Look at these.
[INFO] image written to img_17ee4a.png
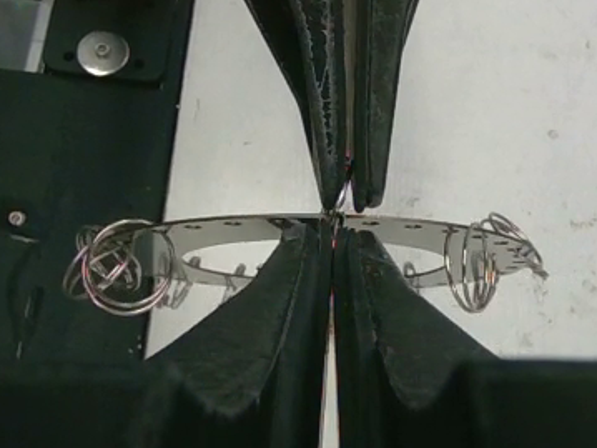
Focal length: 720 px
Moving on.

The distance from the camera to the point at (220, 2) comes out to 0.45 meters.
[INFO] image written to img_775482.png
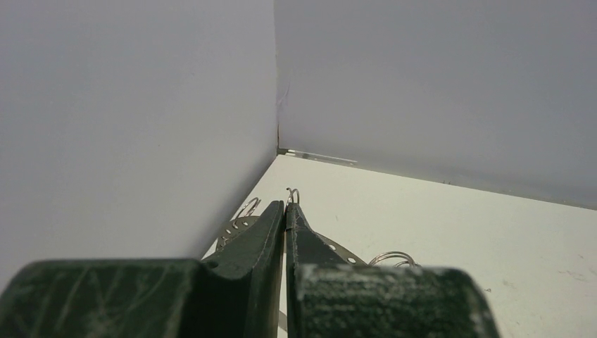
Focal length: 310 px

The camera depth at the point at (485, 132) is 0.65 meters.
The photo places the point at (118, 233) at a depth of 0.35 meters.
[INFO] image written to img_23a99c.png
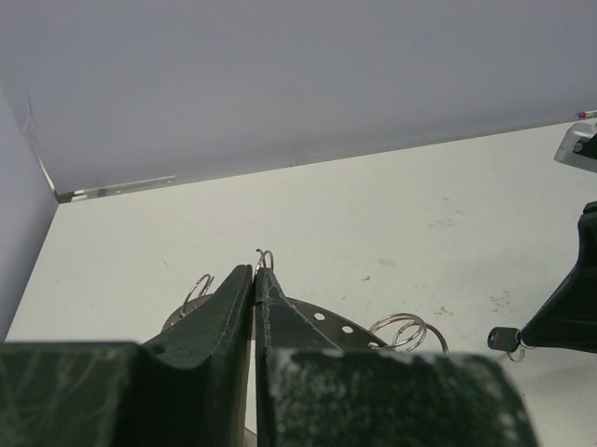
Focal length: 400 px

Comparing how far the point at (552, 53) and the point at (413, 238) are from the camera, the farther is the point at (552, 53).
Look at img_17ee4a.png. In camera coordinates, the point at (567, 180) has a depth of 0.45 meters.
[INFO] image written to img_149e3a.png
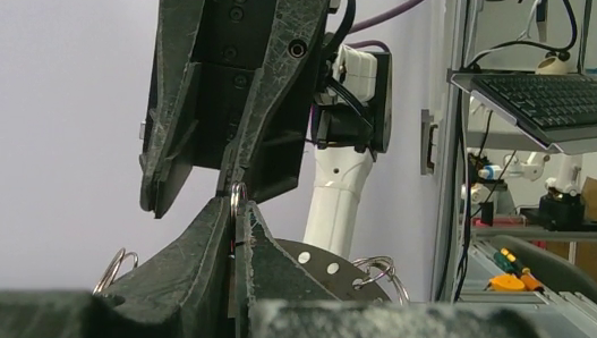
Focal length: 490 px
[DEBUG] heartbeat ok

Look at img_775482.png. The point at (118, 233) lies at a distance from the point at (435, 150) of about 0.66 meters.
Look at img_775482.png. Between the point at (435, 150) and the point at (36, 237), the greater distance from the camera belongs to the point at (435, 150).
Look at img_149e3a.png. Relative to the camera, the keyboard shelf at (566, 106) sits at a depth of 0.70 meters.
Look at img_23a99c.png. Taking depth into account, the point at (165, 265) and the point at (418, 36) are 0.53 meters apart.
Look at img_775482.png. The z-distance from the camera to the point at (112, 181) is 0.33 meters.
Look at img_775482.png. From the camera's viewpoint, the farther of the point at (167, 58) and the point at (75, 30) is the point at (167, 58).
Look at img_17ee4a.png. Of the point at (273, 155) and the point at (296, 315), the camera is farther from the point at (273, 155).
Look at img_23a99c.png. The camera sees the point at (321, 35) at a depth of 0.63 meters.
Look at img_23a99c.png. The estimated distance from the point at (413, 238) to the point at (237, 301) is 0.49 meters.
